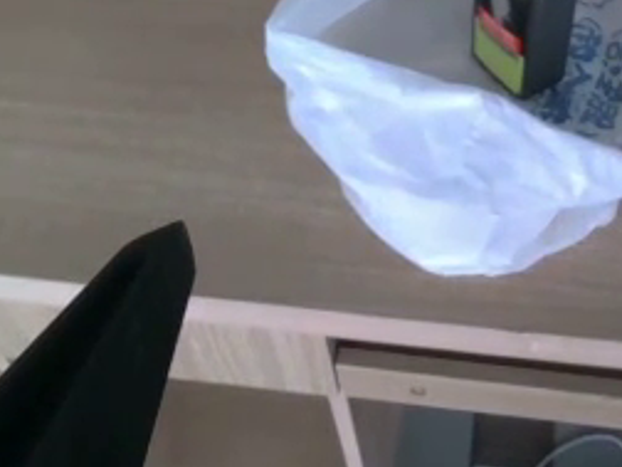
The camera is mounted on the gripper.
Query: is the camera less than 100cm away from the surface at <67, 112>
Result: Yes.
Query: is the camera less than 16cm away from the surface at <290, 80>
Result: No.
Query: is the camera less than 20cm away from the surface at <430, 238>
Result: No.
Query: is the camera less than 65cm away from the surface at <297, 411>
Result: No.
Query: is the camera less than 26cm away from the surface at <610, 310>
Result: No.
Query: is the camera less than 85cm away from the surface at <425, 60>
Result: Yes.
